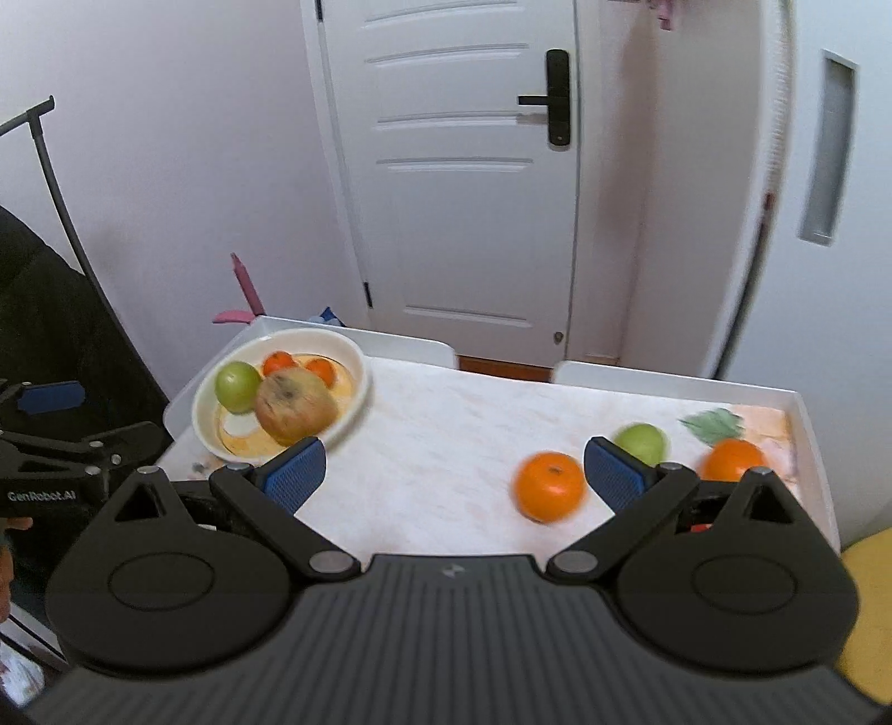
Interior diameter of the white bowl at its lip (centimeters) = 19.7
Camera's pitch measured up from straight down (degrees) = 49
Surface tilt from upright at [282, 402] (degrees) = 69
